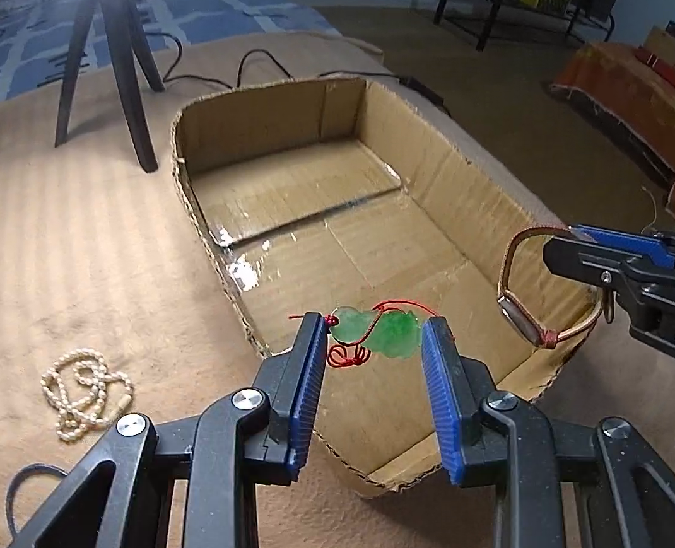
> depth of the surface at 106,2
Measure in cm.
20.2 centimeters
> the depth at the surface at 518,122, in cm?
109.0 centimeters
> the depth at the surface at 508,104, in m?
1.153 meters
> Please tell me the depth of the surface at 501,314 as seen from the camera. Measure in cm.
24.0 centimeters
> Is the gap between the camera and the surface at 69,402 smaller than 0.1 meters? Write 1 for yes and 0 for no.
0
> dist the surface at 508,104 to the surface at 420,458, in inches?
51.5 inches
